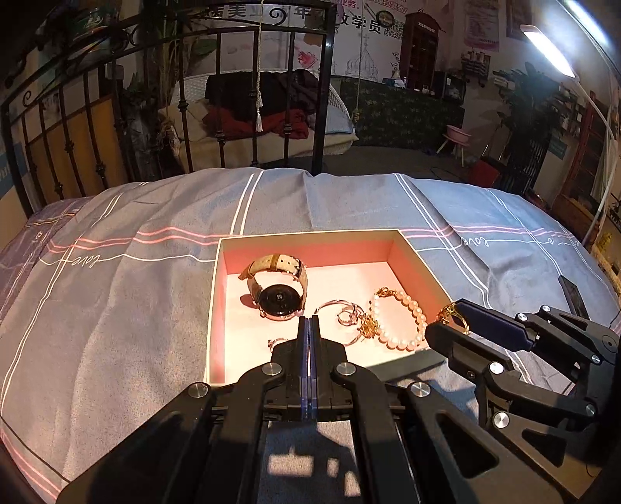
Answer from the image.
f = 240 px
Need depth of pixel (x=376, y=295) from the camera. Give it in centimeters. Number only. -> 23.8
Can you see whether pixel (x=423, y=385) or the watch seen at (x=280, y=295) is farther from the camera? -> watch seen at (x=280, y=295)
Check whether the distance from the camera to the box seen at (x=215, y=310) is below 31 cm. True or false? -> true
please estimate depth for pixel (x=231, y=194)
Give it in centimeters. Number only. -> 34.5
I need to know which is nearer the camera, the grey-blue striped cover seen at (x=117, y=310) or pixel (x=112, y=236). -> grey-blue striped cover seen at (x=117, y=310)
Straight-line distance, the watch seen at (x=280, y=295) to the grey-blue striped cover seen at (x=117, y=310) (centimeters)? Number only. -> 18.1
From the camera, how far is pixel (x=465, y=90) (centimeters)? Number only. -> 204.5
